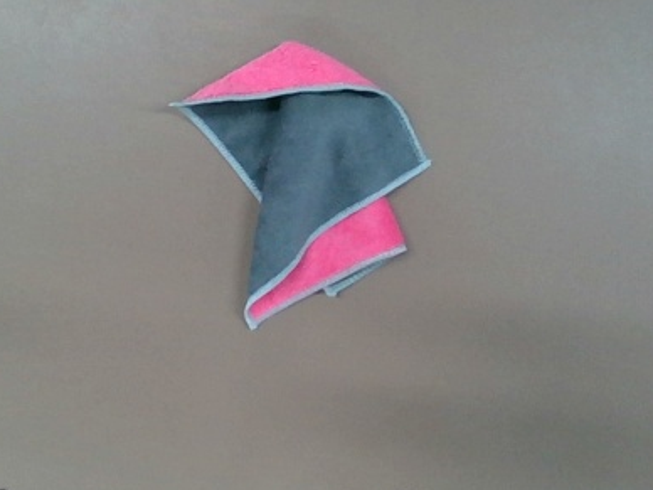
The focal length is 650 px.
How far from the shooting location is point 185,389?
56.5cm

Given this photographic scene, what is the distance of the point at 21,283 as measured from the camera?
54.3 centimetres

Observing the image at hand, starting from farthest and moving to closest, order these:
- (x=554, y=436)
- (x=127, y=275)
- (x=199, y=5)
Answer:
1. (x=554, y=436)
2. (x=127, y=275)
3. (x=199, y=5)

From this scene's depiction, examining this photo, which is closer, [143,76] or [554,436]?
[143,76]

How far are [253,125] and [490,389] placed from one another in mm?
301

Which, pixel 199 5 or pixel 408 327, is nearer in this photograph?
pixel 199 5

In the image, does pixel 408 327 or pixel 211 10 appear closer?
pixel 211 10

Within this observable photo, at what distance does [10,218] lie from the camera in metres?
0.53

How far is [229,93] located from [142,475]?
1.152ft

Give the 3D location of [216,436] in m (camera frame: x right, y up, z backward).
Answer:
(-0.099, -0.173, -0.573)

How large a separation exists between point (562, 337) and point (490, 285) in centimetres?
7.7

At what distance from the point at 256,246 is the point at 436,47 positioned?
0.21 metres

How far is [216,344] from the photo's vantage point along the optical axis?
55.9cm

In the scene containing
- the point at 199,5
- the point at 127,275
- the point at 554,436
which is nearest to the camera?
the point at 199,5

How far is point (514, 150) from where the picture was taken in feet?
1.77

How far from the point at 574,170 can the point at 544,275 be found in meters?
0.09

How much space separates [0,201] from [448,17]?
1.297ft

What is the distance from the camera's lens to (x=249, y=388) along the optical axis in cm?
56.7

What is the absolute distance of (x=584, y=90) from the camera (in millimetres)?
535

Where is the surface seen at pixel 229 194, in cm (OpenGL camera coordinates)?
(-8.1, 4.2, -53.9)

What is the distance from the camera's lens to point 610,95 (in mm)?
537

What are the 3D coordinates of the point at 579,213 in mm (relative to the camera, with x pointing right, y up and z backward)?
(202, 25, -551)

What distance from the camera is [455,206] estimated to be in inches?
21.54
